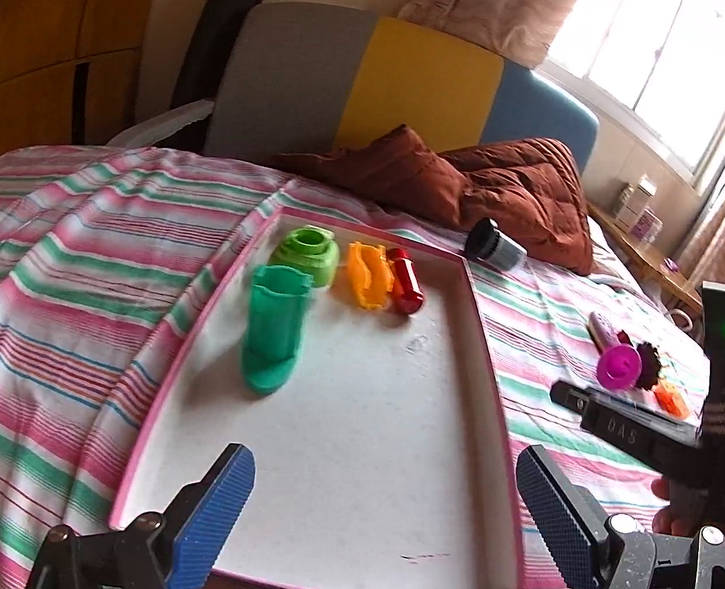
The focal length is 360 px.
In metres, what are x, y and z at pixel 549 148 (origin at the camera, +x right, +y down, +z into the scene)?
(0.400, -0.338, 0.665)

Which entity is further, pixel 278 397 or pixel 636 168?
pixel 636 168

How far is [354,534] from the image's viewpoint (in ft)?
0.48

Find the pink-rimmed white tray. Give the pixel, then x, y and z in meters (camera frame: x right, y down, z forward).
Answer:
(440, 367), at (0.059, 0.054, 0.258)

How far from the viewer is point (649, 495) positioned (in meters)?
0.21

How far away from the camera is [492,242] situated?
39.9cm

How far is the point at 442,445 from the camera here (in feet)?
0.67

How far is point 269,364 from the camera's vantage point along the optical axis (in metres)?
0.21

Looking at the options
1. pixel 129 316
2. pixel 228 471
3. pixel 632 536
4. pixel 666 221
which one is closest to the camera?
pixel 632 536

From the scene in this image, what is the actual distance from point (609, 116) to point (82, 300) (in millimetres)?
1663

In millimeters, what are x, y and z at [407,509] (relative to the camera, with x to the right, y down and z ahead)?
(23, 114, 165)

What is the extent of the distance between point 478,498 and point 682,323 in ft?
4.16

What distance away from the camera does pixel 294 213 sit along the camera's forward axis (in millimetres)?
333

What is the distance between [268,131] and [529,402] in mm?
957

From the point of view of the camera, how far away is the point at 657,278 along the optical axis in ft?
2.77

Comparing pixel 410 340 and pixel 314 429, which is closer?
pixel 314 429

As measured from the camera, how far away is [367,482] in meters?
0.17

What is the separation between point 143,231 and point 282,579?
322 mm
